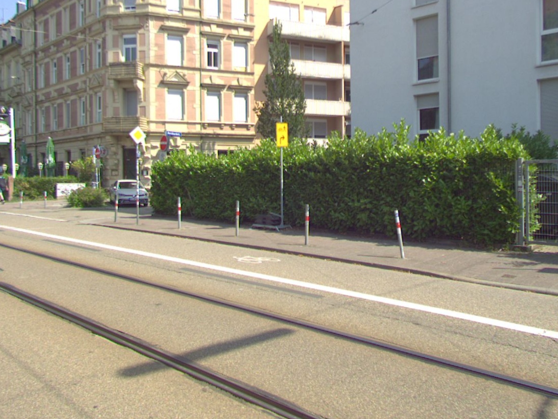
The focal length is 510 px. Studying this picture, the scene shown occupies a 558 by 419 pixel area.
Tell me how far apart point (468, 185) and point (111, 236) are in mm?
10251

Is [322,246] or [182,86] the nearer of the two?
[322,246]

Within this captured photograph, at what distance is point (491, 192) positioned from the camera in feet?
33.5

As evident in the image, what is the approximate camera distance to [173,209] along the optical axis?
18.2 metres

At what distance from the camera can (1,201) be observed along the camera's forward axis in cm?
2935

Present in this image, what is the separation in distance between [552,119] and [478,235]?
21.6 ft

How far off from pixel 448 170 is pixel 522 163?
1554 mm

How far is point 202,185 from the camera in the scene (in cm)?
1700

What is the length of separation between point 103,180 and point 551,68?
2891 centimetres

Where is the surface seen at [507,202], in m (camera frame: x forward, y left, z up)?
(9.92, -4.53, 0.12)

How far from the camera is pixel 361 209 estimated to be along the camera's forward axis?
40.0ft

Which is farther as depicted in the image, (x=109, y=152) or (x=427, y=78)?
(x=109, y=152)

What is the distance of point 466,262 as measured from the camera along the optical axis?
946 cm

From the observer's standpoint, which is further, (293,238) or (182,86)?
(182,86)

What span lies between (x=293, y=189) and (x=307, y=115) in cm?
2399

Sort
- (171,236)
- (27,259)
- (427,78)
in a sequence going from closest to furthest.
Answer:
(27,259) < (171,236) < (427,78)

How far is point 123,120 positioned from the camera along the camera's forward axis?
34.7m

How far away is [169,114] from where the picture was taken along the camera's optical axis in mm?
34626

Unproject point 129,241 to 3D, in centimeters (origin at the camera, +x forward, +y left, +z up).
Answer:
(1397, 401, -82)

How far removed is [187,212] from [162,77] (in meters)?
19.2

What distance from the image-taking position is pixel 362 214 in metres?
12.4

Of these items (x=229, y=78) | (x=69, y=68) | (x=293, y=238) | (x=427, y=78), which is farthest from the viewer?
(x=69, y=68)

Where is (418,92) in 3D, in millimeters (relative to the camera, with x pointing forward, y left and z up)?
(17599, -4946, 4004)
